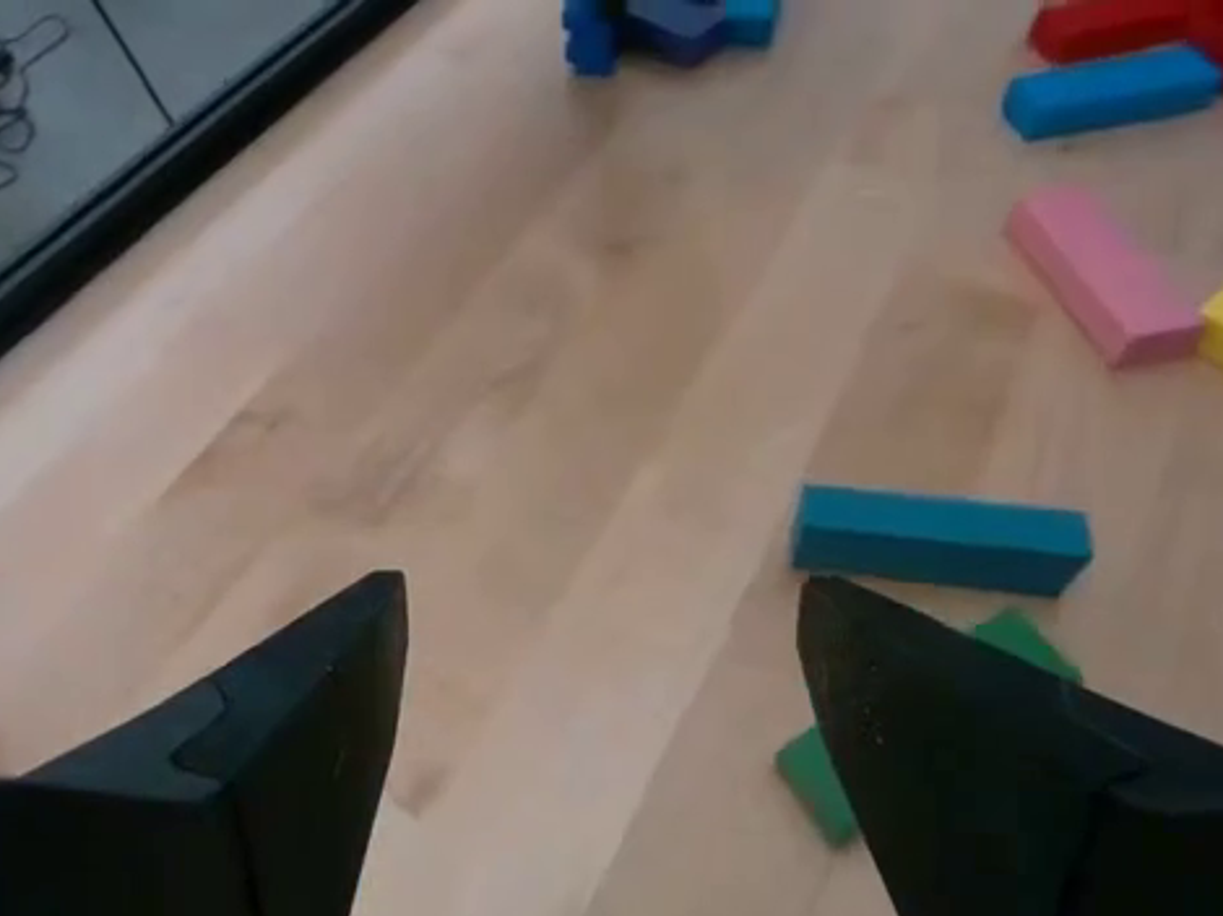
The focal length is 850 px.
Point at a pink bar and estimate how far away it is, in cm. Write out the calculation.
Pixel: (1104, 271)
Edges: (1026, 198), (1175, 358)
Size in the image = sqrt((1175 - 1026)^2 + (358 - 198)^2) = 219 px
Physical size ≈ 7.6 cm
Depth = focal length * physical size / size in the image = 850 * 7.6 / 219 = 29.5 cm
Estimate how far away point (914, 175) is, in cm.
33.7
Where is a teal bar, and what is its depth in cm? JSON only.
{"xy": [940, 537], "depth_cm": 22.2}
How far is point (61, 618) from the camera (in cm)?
26.5
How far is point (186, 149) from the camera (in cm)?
37.9
